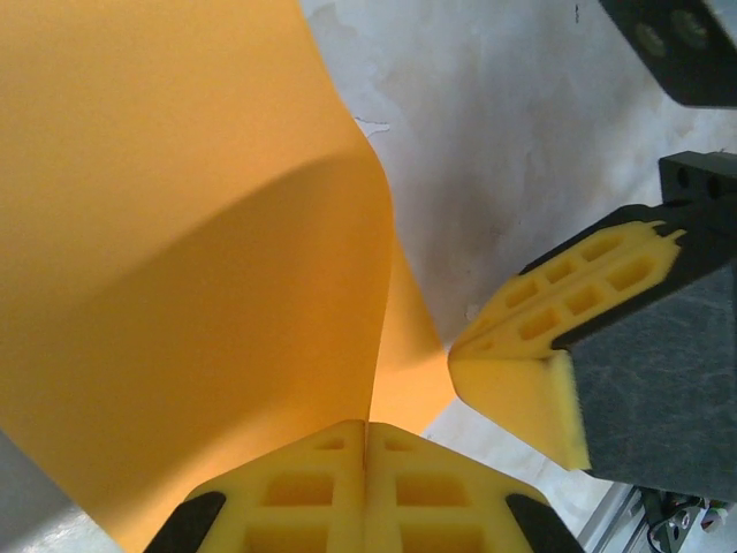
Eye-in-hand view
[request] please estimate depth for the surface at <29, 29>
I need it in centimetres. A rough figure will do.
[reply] 8 cm.
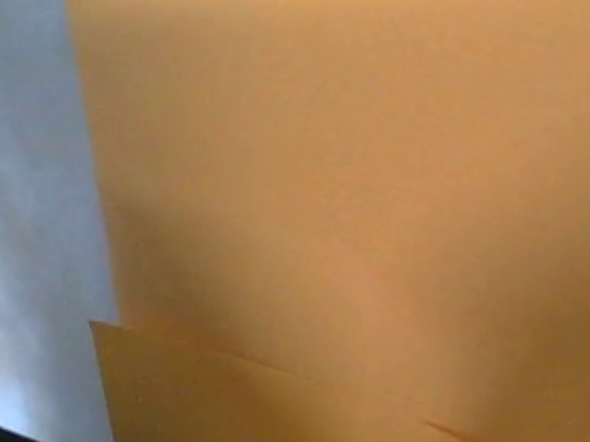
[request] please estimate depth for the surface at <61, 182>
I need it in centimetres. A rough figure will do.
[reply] 14 cm.
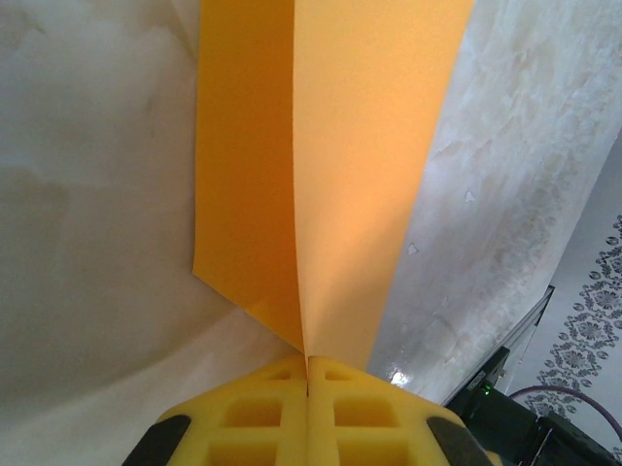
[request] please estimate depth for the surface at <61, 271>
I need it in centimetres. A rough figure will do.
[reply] 7 cm.
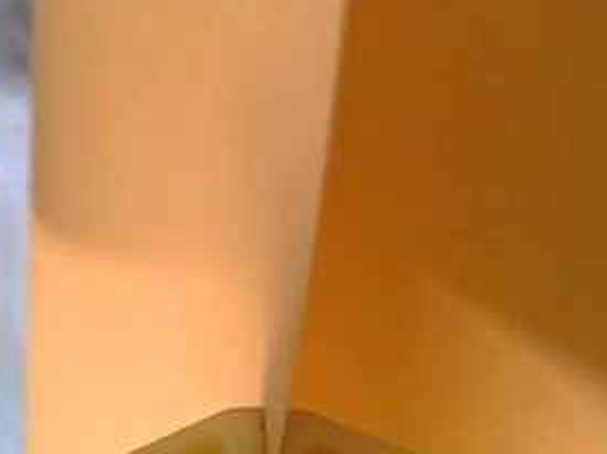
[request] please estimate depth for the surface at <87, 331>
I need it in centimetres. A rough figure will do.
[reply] 18 cm.
